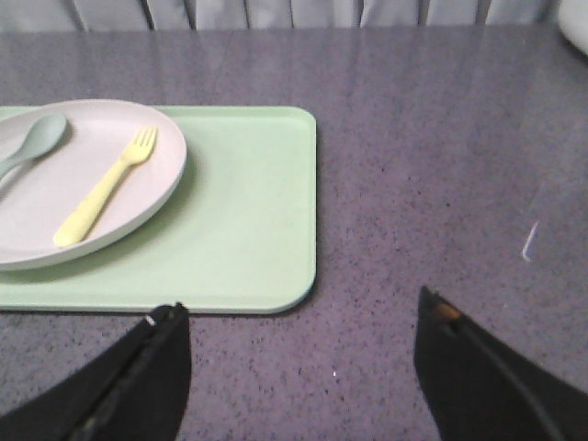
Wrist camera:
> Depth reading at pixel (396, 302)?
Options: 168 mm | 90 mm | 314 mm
314 mm
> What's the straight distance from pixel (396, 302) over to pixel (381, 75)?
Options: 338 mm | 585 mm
338 mm
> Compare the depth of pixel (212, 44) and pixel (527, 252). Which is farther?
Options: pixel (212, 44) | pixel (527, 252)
pixel (212, 44)
